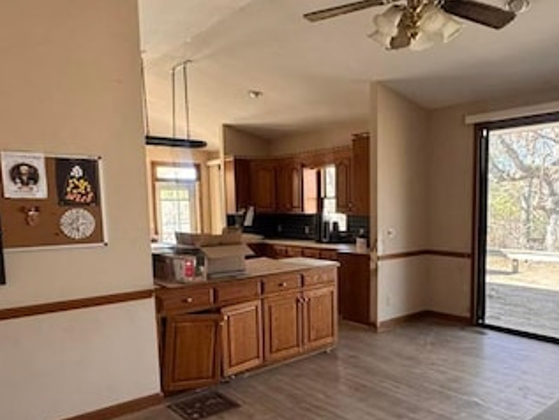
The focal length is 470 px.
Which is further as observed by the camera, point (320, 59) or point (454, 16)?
point (320, 59)

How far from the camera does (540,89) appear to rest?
14.2 ft

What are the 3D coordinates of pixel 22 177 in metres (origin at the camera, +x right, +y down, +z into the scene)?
(-1.41, -0.16, 2.92)

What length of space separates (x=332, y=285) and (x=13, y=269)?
100 inches

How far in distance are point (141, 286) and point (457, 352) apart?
2827mm

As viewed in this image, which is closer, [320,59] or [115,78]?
[115,78]

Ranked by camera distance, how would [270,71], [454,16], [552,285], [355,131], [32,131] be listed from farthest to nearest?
1. [355,131]
2. [270,71]
3. [552,285]
4. [32,131]
5. [454,16]

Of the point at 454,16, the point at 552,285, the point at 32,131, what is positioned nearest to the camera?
the point at 454,16

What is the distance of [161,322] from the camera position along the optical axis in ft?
11.3

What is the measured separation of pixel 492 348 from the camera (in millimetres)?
4122

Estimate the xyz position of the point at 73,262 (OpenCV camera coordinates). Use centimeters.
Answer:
(-123, 34, 307)

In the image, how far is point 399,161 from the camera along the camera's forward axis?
5.12m

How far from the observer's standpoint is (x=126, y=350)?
3.23 m

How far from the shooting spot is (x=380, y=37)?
229cm

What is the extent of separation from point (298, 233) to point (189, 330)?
3898 mm

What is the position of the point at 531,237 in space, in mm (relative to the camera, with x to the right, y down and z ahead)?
(2655, 288, 4548)

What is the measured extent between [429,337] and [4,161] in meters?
3.85

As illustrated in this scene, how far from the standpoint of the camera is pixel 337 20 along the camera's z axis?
3873mm

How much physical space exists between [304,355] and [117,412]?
1.66 m

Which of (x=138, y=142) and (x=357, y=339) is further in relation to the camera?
(x=357, y=339)

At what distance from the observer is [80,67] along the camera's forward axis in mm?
3114

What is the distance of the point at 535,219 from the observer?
4513mm

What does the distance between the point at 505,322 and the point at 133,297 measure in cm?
378
